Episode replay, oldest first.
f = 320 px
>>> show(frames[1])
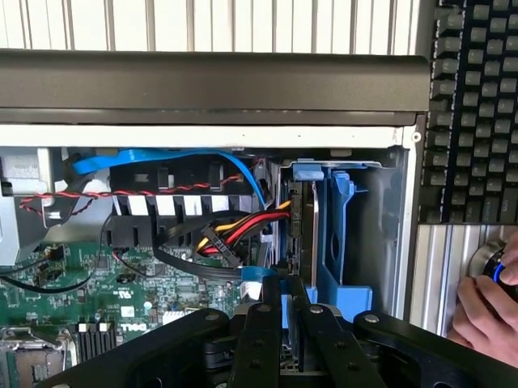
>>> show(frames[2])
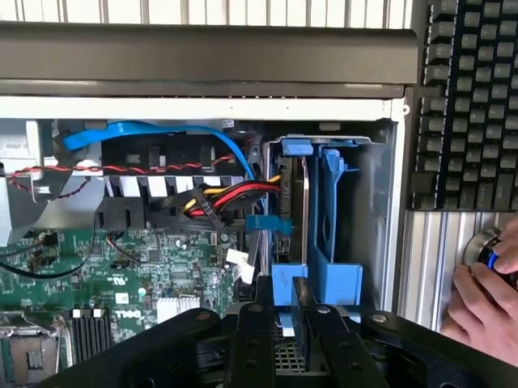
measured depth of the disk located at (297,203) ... 0.191 m
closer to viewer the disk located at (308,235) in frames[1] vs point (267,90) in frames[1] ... point (267,90) in frames[1]
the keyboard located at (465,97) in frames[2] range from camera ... 0.304 m
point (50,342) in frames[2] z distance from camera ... 0.338 m
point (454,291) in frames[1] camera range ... 0.372 m
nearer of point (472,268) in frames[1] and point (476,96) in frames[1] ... point (476,96) in frames[1]
